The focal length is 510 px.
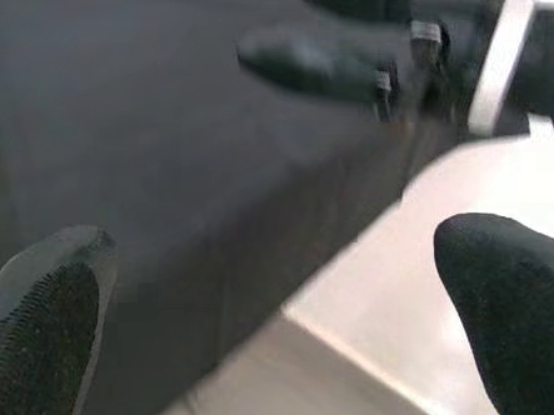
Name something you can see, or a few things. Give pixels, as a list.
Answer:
- black cloth (101, 95)

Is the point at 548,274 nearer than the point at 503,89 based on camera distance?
Yes

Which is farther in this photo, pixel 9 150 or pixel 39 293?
pixel 9 150

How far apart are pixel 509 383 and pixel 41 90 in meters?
0.34

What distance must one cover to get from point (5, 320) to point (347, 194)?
34.9cm

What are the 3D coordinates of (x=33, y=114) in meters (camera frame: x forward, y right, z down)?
(0.315, -0.157, -0.060)

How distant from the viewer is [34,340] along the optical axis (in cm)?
6.6

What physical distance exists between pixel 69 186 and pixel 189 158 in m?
0.08

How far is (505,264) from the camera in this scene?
86 mm

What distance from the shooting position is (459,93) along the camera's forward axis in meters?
0.21

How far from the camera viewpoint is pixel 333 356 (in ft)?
3.23

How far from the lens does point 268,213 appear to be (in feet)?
1.03

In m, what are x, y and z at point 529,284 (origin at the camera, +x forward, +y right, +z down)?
(0.080, 0.038, 0.011)

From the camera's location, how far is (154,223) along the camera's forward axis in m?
0.27

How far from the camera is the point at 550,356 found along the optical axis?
7.4 cm

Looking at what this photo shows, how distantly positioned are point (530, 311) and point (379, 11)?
200 mm

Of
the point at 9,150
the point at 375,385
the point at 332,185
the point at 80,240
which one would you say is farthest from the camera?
the point at 375,385

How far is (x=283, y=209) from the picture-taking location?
32.8cm
